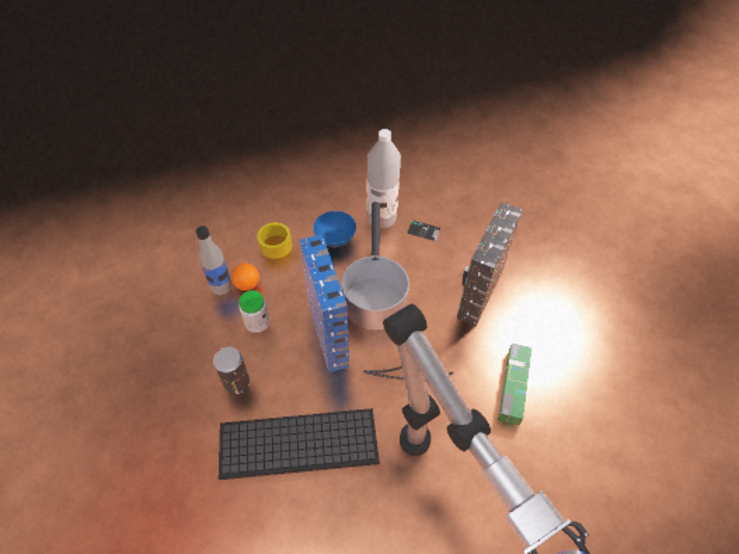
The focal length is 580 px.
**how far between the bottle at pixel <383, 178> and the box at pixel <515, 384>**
Best guess: 0.62 meters.

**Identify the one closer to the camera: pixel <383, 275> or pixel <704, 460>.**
Pixel <704, 460> is nearer the lens.

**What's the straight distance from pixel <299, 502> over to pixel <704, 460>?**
Just about 0.90 meters.

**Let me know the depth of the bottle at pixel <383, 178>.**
Maybe 1.53 meters.

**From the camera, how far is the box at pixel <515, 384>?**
Around 1.36 meters.

